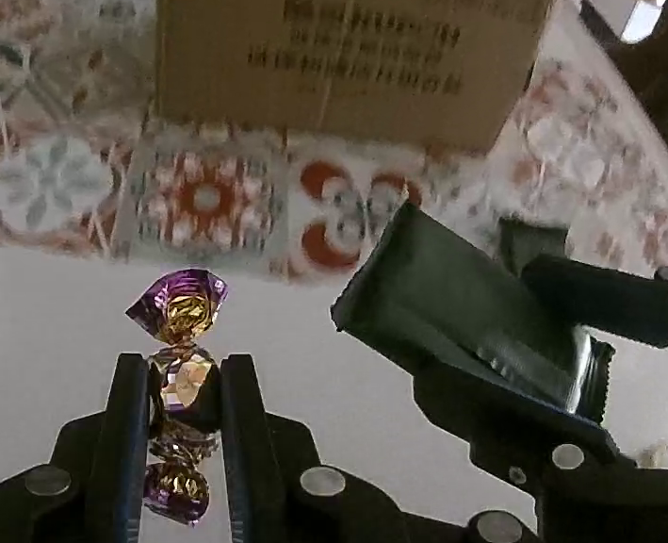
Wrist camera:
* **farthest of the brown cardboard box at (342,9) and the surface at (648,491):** the brown cardboard box at (342,9)
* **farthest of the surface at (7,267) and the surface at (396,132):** the surface at (396,132)
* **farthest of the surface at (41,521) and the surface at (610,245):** the surface at (610,245)
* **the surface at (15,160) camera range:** 11.5 inches
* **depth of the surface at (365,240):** 12.6 inches
